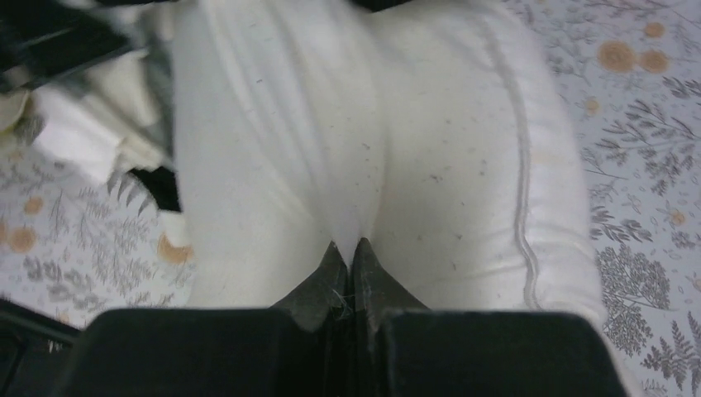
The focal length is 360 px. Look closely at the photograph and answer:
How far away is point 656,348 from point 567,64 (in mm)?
303

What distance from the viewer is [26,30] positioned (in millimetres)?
222

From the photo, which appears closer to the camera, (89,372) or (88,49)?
(89,372)

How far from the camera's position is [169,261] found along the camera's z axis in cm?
37.8

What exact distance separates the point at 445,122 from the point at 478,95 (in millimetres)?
32

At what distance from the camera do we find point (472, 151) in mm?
254

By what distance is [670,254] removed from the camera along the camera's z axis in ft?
1.159

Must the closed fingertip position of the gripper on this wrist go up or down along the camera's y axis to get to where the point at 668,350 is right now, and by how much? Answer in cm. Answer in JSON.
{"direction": "down", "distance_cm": 12.3}

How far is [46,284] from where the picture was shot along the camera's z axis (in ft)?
1.247

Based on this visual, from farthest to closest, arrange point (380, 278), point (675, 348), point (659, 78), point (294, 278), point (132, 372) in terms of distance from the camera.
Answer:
point (659, 78), point (675, 348), point (294, 278), point (380, 278), point (132, 372)

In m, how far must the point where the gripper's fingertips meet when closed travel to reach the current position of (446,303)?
0.111

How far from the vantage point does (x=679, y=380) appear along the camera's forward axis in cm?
33.3

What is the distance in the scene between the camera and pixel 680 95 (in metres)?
0.383

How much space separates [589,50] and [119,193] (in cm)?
55.1

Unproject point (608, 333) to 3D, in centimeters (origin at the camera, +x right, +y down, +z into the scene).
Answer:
(24.7, 12.7, 34.3)

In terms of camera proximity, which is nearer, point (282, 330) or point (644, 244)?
point (282, 330)

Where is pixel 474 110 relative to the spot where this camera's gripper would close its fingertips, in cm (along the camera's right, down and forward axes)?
(8.8, -8.5, 11.0)

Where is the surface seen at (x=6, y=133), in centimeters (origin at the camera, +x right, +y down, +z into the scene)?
(-40.0, -7.9, 40.7)

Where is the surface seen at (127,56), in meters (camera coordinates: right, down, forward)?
(-0.174, -0.112, 0.272)

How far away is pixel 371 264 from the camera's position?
0.110 metres

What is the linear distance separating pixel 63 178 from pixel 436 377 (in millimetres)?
504

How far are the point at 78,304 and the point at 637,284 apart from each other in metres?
0.575

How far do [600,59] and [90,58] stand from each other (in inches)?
19.17

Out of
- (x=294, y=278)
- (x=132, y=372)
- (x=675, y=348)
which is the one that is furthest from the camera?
(x=675, y=348)

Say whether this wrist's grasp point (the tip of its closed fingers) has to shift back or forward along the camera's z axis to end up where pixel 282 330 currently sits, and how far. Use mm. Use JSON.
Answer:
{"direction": "back", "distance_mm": 116}

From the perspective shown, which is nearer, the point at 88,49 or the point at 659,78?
the point at 88,49

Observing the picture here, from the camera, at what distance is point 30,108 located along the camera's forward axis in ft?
1.373
